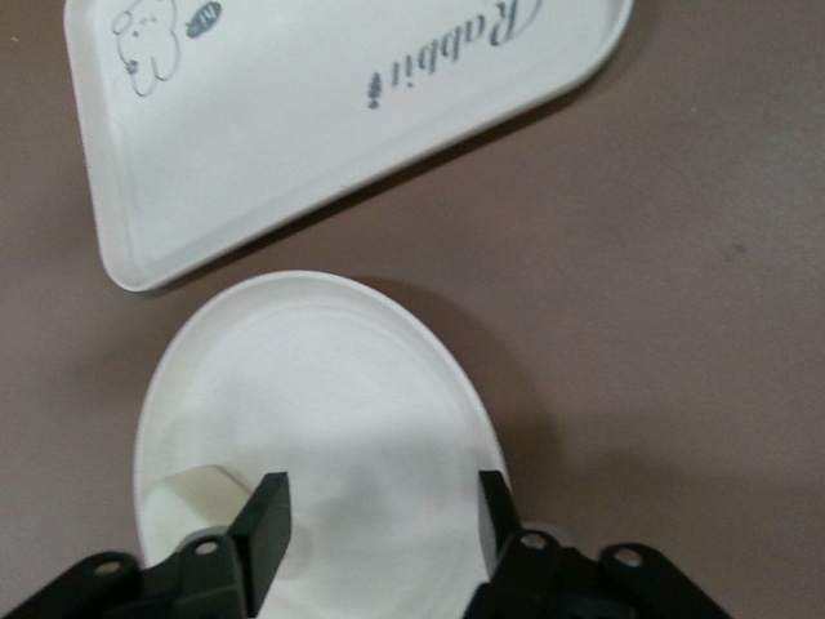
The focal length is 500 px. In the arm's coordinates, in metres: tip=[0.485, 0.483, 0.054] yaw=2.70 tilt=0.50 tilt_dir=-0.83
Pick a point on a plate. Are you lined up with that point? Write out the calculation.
Plate: at (302, 374)
Where the gripper would land: (439, 462)
Error right in the image ≈ -0.070 m
Error up in the image ≈ 0.036 m
Image right, in the arm's axes = (cos(yaw), sin(yaw)) = (cos(2.70), sin(2.70)) = (-0.904, 0.427)
Image up, in the arm's axes = (-sin(yaw), cos(yaw)) = (-0.427, -0.904)
Move = error right * image right + error up * image up = -0.070 * (-0.904, 0.427) + 0.036 * (-0.427, -0.904) = (0.048, -0.062) m
Target = tip + move = (0.485, 0.483) + (0.048, -0.062) = (0.533, 0.421) m
Length of the move = sqrt(0.048^2 + (-0.062)^2) = 0.078 m
Lined up (within 0.02 m)? 0.078 >= 0.02, so no
